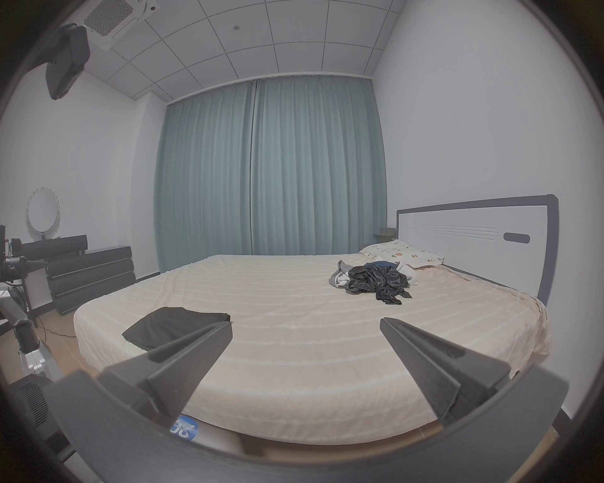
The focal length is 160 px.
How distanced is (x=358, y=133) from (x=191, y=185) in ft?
7.609

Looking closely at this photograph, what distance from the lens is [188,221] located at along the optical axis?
6.427ft

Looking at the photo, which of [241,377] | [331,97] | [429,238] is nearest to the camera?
[241,377]

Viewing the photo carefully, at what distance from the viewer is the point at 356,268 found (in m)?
0.774

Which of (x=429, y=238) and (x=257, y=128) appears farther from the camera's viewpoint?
(x=257, y=128)

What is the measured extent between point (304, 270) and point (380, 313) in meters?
0.649

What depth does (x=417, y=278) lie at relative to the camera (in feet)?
2.632

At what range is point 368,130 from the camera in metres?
1.766

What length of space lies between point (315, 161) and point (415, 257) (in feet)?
4.987

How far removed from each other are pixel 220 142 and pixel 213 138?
0.476ft

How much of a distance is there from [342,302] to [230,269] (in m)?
0.866

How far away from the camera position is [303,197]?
6.254 feet

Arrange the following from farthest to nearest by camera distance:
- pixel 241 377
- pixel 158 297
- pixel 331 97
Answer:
pixel 331 97
pixel 158 297
pixel 241 377

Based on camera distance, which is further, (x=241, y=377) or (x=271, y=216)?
(x=271, y=216)

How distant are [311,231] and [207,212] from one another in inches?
54.72

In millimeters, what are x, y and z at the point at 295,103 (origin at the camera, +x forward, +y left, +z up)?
(1759, 83, 1839)

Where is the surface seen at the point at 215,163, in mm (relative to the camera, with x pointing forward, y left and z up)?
(1869, 1137, 1032)

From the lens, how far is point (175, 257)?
2.024 m

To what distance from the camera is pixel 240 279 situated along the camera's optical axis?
92.7cm

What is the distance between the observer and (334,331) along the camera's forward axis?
44.2cm

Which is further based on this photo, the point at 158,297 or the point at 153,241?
the point at 153,241

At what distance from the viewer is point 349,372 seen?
28.5 cm

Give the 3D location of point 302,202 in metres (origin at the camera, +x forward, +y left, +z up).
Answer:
(1.913, -0.004, 0.480)
